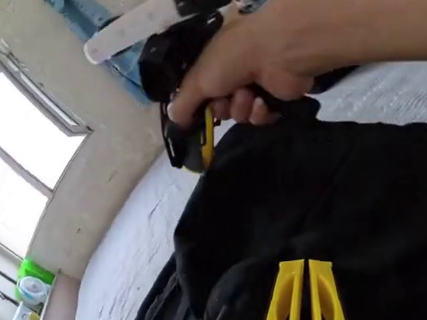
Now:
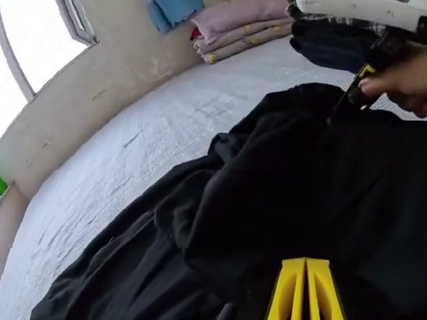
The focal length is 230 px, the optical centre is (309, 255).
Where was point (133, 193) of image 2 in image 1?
[165, 256]
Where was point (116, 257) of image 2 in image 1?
[162, 309]
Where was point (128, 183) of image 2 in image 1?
[160, 249]
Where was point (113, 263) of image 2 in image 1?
[161, 313]
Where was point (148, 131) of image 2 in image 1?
[164, 200]
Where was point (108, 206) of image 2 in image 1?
[149, 272]
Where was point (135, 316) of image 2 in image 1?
out of view
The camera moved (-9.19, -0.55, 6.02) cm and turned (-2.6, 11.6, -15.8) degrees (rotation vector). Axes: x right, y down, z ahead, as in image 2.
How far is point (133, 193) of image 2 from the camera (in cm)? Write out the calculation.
In image 1: (165, 256)
Lens distortion: too large to triangulate
Depth ≈ 38.1 cm
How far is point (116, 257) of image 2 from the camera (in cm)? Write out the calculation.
In image 1: (162, 309)
Lens distortion: too large to triangulate
Depth ≈ 23.1 cm
